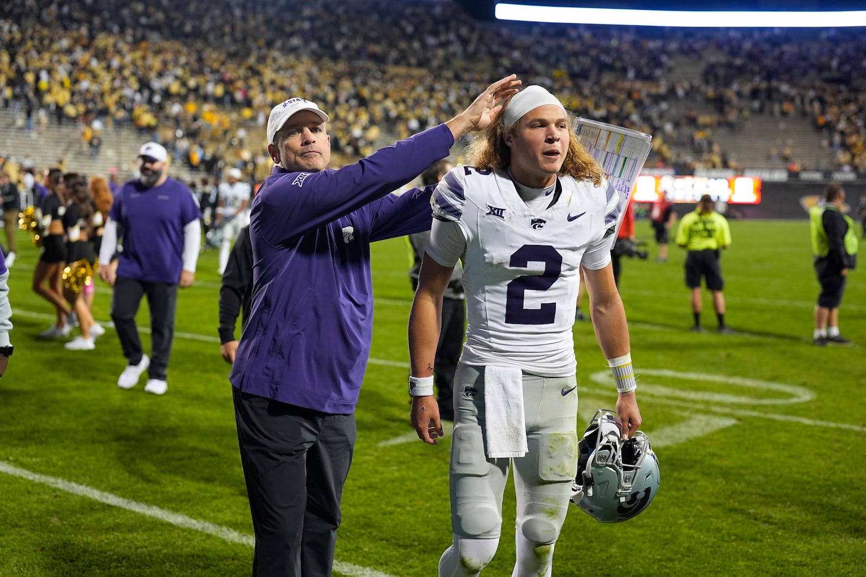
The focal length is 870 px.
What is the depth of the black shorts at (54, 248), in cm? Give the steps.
Edge pixels: (52, 234), (52, 263)
Physical size ~ 31.7 cm
Apparent size = 263 - 234 = 29 px
Depth = focal length * physical size / apparent size = 870 * 31.7 / 29 = 951.0 cm
